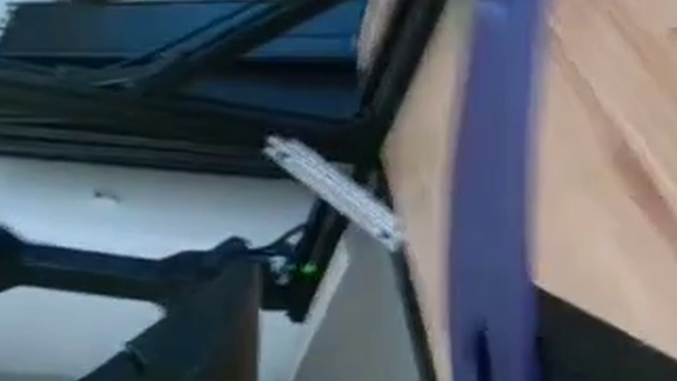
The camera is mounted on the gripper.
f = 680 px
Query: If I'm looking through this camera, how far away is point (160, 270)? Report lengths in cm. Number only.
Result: 74.7
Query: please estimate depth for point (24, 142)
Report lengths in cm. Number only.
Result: 289.3
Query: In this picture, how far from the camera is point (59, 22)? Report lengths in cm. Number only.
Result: 303.0
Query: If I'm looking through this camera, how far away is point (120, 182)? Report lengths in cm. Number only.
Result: 311.4
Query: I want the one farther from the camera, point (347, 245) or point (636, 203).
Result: point (347, 245)
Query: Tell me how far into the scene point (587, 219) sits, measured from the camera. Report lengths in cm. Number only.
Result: 35.5
